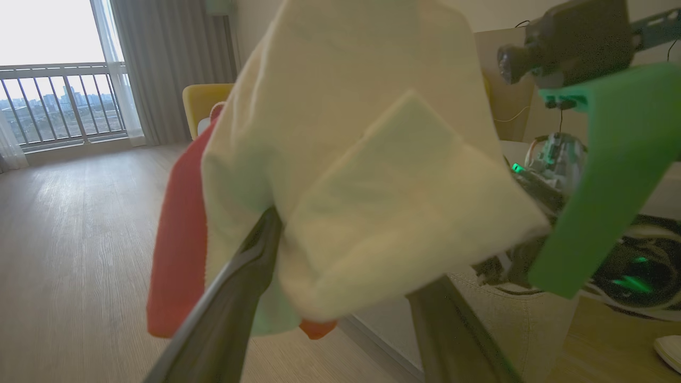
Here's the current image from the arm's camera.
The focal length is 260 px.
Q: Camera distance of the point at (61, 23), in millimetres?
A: 2218 mm.
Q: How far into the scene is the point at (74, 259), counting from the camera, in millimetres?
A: 1002 mm.
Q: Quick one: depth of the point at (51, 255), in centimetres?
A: 102.5 cm.
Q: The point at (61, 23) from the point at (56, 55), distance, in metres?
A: 0.288 m.
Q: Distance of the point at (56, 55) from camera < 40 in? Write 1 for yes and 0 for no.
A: 0
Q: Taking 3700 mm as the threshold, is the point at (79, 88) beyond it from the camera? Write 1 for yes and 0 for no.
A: 0
